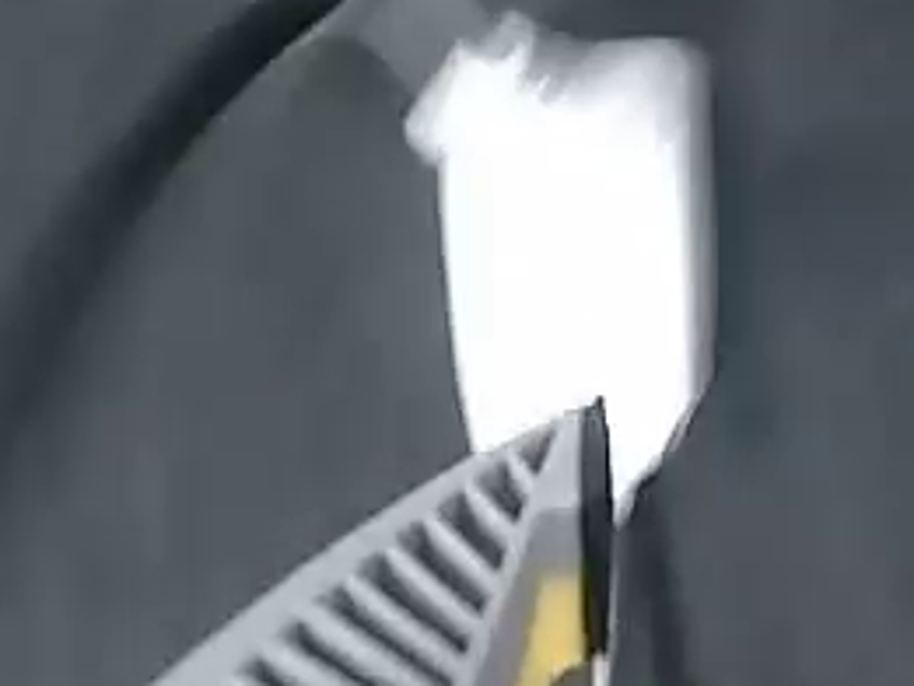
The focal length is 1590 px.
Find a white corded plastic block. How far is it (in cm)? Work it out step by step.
Position in the image: (576, 250)
Opposite edges: (442, 259), (712, 259)
Size in the image = 712 - 442 = 270 px
Physical size ~ 4.1 cm
Distance from the camera = focal length * physical size / size in the image = 1590 * 4.1 / 270 = 24.1 cm
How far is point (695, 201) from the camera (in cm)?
22.7
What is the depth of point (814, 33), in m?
0.221
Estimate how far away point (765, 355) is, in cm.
22.7
